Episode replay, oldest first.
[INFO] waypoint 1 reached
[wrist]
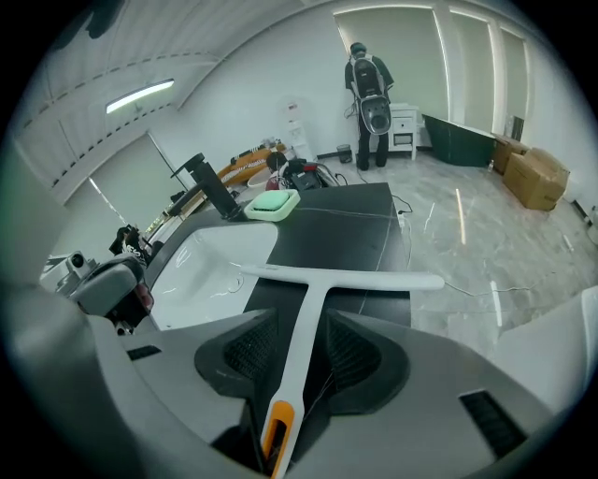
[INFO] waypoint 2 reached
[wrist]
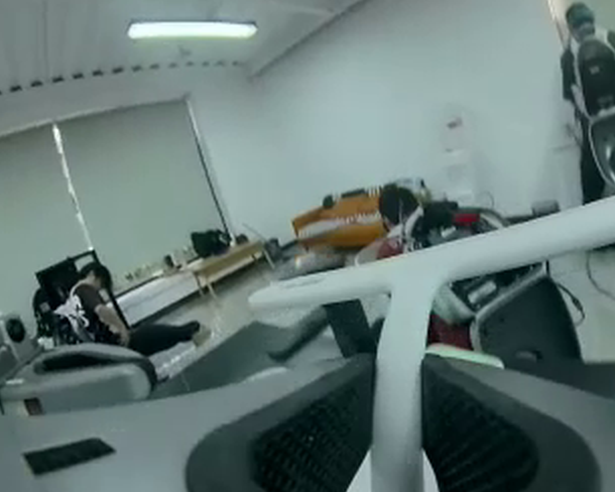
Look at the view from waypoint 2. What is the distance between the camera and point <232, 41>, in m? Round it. It's about 3.4 m away.
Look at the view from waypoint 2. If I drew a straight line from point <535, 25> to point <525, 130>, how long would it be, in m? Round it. ~0.9 m
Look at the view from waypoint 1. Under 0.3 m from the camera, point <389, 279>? Yes
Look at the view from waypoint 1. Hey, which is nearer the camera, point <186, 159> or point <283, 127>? The closer one is point <283, 127>.
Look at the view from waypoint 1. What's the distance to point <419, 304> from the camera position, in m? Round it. Depth: 0.7 m.
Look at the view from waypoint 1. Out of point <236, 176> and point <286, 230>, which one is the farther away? That's point <236, 176>.
